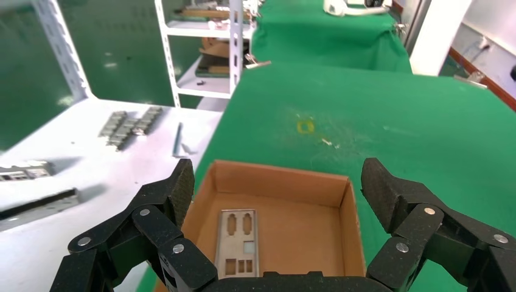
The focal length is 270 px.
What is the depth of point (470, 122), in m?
0.523
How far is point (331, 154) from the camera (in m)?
0.438
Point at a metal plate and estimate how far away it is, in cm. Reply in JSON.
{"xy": [237, 244], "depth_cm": 30.6}
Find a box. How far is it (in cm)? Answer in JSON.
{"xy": [302, 201], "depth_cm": 35.5}
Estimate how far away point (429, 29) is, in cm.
152.9
